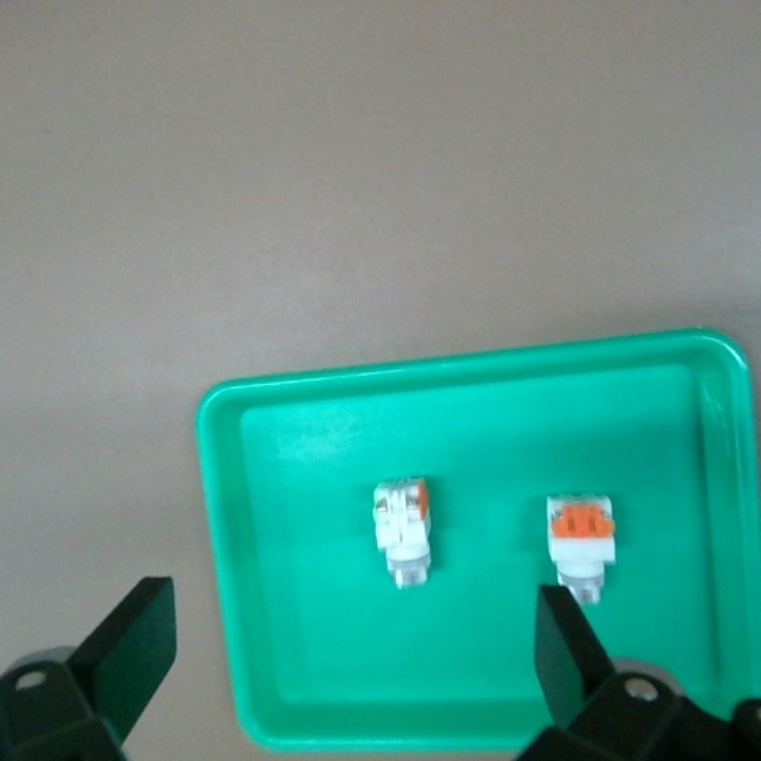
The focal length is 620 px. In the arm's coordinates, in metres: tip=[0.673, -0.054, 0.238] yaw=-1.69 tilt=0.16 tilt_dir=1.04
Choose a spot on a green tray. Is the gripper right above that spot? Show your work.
Green tray: pixel (349, 661)
Spot straight below the gripper: (433, 472)
Offset right in the image: about -0.061 m
Offset up in the image: about -0.133 m
Image right, in the arm's axes = (cos(yaw), sin(yaw)) = (cos(-1.69), sin(-1.69)) = (-0.119, -0.993)
Image up, in the arm's axes = (-sin(yaw), cos(yaw)) = (0.993, -0.119)
Move = offset right * image right + offset up * image up = -0.061 * (-0.119, -0.993) + (-0.133) * (0.993, -0.119) = (-0.125, 0.076) m
Target = tip + move = (0.673, -0.054) + (-0.125, 0.076) = (0.548, 0.022) m
Distance to move = sqrt((-0.125)^2 + 0.076^2) = 0.146 m
Lined up (within 0.02 m)? 0.146 >= 0.02, so no
